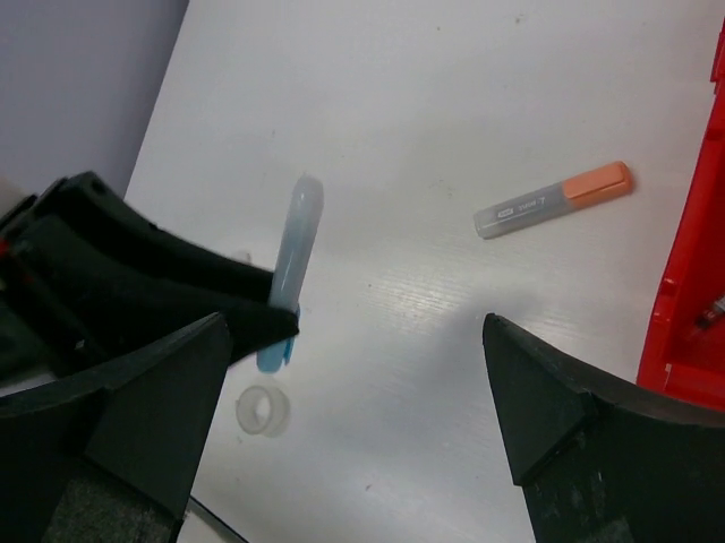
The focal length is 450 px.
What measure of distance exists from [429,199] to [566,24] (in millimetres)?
187

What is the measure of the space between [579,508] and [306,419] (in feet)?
1.246

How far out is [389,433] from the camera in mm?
383

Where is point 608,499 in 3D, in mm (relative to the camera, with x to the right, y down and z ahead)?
(38, 37, 70)

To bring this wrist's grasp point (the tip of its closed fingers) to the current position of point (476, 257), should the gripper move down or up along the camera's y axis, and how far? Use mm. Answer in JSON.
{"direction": "up", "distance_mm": 28}

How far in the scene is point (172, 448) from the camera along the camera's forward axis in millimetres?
108

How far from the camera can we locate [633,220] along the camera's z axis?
1.043 ft

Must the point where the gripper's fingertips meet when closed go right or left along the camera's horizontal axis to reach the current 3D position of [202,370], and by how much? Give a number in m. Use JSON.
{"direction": "left", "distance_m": 0.042}

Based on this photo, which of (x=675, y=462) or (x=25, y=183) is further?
(x=25, y=183)

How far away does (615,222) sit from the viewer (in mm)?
324

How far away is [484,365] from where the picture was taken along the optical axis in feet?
1.157

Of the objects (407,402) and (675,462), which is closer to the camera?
(675,462)

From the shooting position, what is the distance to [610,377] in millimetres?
92

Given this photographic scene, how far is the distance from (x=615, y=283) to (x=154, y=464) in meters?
0.313

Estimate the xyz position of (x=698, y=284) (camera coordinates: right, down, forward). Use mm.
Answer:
(203, 10, 274)

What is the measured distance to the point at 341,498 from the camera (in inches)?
15.51

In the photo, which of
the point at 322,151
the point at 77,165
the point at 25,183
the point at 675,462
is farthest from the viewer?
the point at 77,165

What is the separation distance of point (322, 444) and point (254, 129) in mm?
388

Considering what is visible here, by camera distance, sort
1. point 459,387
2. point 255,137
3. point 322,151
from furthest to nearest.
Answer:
point 255,137
point 322,151
point 459,387

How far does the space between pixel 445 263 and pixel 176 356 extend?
302 mm

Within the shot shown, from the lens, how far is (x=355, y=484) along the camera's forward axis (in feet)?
1.277

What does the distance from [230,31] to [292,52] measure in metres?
0.154

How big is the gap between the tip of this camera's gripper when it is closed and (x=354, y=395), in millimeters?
278

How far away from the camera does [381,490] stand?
0.376 m

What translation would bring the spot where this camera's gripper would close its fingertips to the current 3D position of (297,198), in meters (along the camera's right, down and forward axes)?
(-0.028, -0.051, 0.053)

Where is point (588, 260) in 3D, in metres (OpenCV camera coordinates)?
(0.160, -0.006, 0.328)

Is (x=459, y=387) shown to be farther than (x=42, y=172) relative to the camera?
No
